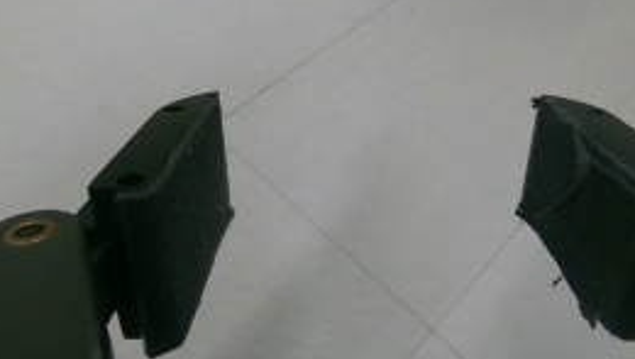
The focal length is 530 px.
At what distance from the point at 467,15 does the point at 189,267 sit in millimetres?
161

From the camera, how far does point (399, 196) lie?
16.4 centimetres

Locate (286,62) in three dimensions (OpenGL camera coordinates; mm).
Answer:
(-11, 42, -190)

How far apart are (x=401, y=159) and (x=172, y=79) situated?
0.082m

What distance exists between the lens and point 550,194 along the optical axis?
0.330ft

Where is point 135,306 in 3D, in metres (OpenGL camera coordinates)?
(-0.029, -0.020, -0.086)

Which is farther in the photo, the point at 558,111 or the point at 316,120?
the point at 316,120

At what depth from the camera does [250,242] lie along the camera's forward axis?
0.153 m

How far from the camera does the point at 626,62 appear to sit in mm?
200

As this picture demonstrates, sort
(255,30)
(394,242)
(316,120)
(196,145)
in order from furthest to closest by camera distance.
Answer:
1. (255,30)
2. (316,120)
3. (394,242)
4. (196,145)

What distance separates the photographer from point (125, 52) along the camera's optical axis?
7.39 inches

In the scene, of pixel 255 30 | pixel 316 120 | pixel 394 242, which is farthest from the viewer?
pixel 255 30

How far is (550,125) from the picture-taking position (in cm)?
10.0

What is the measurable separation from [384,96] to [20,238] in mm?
130

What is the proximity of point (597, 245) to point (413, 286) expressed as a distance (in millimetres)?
68

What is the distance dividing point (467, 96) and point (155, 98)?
0.107 m

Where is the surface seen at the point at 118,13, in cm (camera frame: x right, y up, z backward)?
(-7.3, 6.1, -19.8)

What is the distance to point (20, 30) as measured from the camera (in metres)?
0.190

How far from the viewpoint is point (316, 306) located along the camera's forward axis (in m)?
0.144

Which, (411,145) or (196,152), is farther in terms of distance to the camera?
(411,145)

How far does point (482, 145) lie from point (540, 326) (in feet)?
0.201

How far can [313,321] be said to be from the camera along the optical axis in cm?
14.2

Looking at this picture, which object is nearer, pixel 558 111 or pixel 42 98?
pixel 558 111
